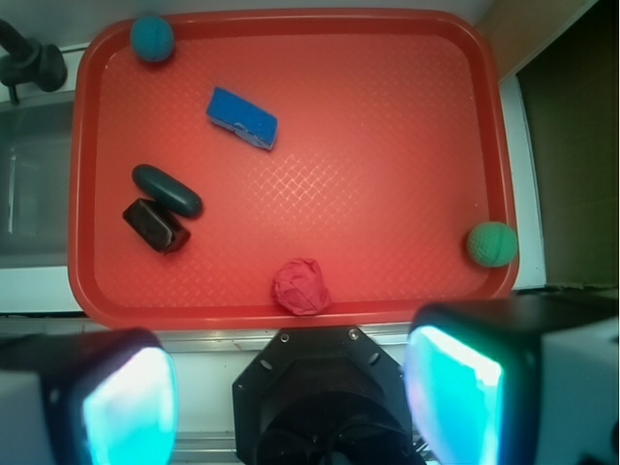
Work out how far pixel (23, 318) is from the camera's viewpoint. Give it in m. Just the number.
0.293
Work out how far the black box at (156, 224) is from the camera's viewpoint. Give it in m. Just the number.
0.257
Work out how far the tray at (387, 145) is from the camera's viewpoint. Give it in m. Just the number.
0.308
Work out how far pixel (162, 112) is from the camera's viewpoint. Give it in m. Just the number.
0.306
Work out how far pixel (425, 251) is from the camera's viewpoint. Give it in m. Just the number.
0.299
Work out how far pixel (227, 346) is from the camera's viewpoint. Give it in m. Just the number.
0.291
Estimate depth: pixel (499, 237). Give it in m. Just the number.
0.277
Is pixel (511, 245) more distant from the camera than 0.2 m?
Yes.
